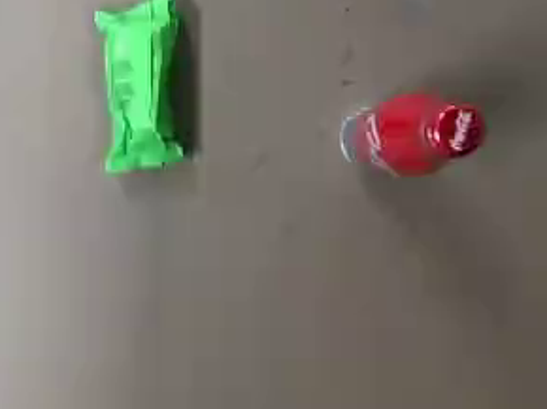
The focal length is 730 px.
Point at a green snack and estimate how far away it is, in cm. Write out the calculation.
Location: (142, 32)
Edge pixels: (135, 7), (148, 168)
Apparent size = √((148 − 135)² + (168 − 7)²) = 162 px
True size ≈ 11.9 cm
Depth = focal length × true size ÷ apparent size = 730 × 11.9 ÷ 162 = 53.6 cm
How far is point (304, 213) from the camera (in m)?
0.560
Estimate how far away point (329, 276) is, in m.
0.563
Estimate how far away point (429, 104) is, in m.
0.412
